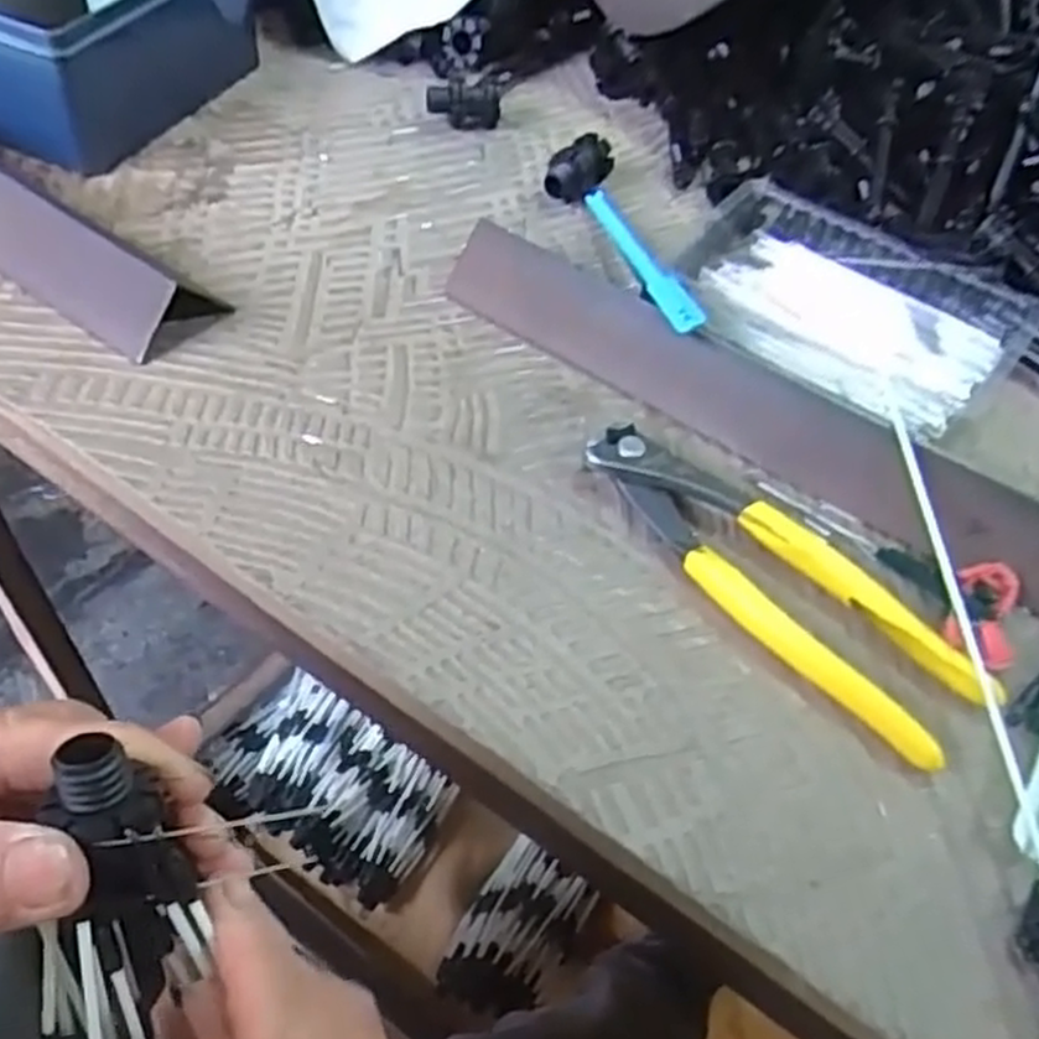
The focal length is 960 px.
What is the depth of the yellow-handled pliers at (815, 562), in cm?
33.4
